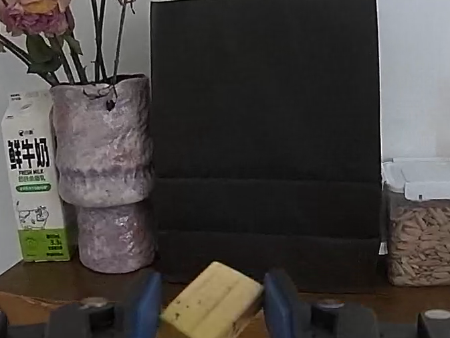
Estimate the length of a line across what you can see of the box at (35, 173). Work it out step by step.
Actual size ≈ 23.6 cm
Edges: (22, 92), (49, 260)
Size in pixels = √((49 − 22)² + (260 − 92)²) = 170 px
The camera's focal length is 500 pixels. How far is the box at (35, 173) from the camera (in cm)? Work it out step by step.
Depth = focal length × actual size ÷ size in pixels = 500 × 23.6 ÷ 170 = 69.4 cm
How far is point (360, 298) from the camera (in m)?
0.52
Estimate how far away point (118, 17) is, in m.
0.60
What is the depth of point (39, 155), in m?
0.64
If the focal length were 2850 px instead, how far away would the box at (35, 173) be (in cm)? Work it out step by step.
Depth = focal length × actual size ÷ size in pixels = 2850 × 23.6 ÷ 170 = 395.6 cm
